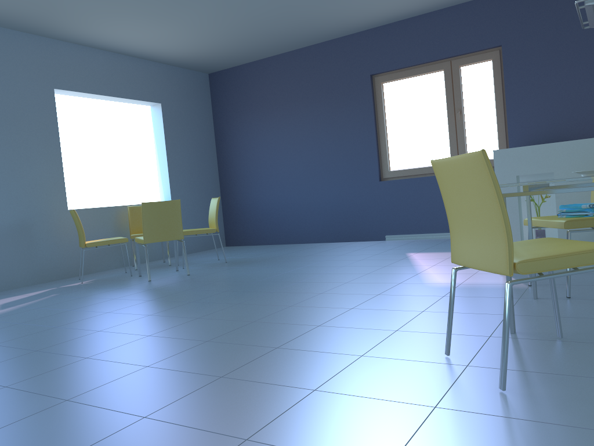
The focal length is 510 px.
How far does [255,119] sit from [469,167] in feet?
18.8

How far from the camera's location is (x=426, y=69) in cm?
577

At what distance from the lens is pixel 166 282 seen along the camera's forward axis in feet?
14.4

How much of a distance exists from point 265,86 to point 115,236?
276 centimetres

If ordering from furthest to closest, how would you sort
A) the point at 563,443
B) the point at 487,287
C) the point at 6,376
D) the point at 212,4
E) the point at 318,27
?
the point at 318,27
the point at 212,4
the point at 487,287
the point at 6,376
the point at 563,443

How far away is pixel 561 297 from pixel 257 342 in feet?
4.98

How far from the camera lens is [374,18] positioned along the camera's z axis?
5.70m

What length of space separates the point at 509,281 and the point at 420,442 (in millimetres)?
542

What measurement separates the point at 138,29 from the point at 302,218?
296 cm

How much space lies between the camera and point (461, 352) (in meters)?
1.86

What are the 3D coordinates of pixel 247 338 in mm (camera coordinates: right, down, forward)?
(-222, 523, 2327)

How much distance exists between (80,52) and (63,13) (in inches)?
36.6

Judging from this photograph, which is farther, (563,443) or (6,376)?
(6,376)

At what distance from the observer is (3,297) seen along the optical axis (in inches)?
175

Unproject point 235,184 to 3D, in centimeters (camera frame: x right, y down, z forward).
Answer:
(-87, -54, 731)

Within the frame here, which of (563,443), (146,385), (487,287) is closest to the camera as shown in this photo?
(563,443)

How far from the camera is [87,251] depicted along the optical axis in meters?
5.59

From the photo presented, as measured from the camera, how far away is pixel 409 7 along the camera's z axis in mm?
5452

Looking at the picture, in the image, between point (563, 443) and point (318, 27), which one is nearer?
point (563, 443)

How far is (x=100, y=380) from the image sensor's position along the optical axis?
193 centimetres

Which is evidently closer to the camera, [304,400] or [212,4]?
[304,400]

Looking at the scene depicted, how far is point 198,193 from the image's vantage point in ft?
23.2

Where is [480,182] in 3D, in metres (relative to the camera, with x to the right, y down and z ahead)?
(0.54, -0.12, 1.51)
